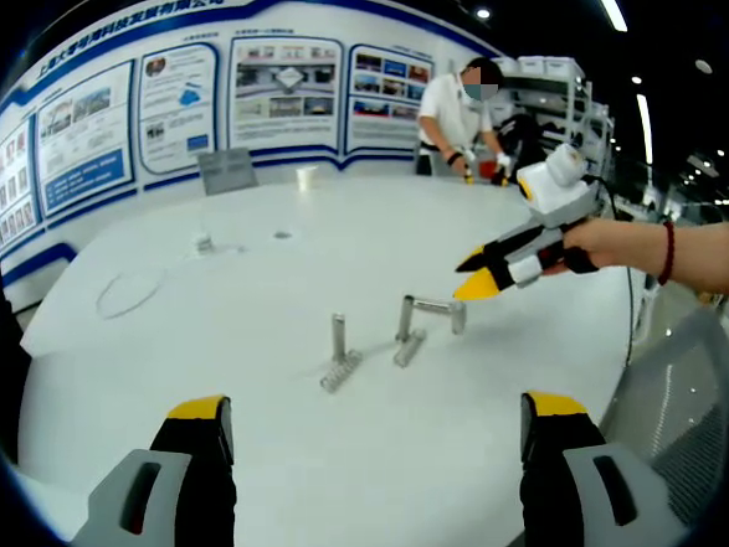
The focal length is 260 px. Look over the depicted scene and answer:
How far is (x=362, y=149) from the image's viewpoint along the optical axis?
7.595 feet

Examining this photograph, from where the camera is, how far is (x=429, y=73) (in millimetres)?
2135

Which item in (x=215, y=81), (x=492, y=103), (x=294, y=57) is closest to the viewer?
(x=215, y=81)

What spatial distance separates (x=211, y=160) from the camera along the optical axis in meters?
1.497

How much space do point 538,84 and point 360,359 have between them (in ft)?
9.169

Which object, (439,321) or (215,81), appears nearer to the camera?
(439,321)

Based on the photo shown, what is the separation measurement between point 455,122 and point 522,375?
1.504m

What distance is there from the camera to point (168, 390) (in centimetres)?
19.9

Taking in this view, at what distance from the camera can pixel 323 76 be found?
1.767m

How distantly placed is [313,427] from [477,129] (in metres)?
1.754

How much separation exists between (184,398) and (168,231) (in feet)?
1.909

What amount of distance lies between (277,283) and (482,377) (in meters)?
0.309

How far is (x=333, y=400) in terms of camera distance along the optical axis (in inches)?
8.69

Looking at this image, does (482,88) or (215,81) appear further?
(215,81)

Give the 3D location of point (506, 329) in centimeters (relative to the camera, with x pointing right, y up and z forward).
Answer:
(18.6, -7.4, 30.6)

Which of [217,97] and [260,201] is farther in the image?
[217,97]

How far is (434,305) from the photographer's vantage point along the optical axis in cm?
34.6

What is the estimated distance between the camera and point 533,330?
0.989 ft

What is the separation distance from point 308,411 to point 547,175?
1.034ft

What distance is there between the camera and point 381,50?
5.949 ft

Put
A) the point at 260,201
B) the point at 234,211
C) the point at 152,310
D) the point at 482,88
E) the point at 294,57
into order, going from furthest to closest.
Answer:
the point at 294,57 > the point at 482,88 > the point at 260,201 > the point at 234,211 > the point at 152,310

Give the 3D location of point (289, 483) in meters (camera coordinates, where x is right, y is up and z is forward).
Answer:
(-0.058, -0.159, 0.147)

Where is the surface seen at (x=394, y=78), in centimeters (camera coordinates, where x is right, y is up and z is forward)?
(27.5, 189.4, 203.6)
